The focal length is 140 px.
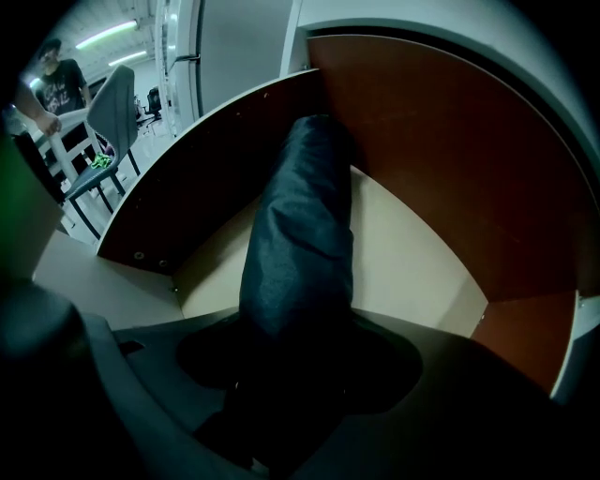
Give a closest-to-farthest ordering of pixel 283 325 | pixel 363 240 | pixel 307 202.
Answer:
1. pixel 283 325
2. pixel 307 202
3. pixel 363 240

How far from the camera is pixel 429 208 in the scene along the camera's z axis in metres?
0.10

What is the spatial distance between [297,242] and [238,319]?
2.77 inches

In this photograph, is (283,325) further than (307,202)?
No

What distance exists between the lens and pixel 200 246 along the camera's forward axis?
0.16 meters

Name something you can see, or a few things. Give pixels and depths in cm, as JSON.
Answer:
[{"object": "open wooden drawer", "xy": [217, 160], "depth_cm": 10.6}, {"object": "dark folded umbrella", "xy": [300, 226], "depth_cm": 9.6}]

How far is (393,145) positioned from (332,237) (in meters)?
0.10

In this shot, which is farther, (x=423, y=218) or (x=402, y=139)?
(x=423, y=218)

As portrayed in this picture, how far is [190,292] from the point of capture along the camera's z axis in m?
0.14

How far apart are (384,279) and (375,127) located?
132mm

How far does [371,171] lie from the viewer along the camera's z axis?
138mm

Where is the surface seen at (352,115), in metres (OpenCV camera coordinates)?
(0.050, -0.116, 0.105)

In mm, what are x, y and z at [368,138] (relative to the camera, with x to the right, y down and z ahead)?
(67, -96, 110)

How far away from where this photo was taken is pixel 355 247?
0.12 m

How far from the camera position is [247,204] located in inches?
6.56

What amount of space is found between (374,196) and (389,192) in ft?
0.06

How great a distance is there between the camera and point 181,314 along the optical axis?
0.13 meters

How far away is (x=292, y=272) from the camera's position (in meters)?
0.09
